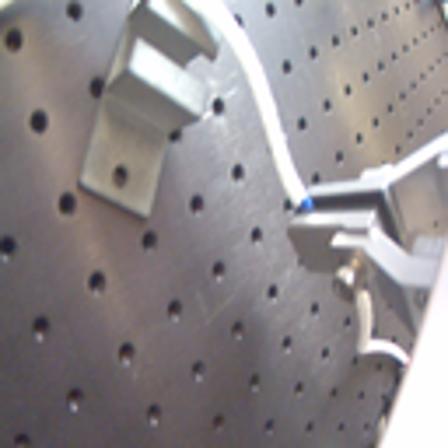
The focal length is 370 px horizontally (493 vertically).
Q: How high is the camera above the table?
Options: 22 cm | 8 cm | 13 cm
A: 13 cm
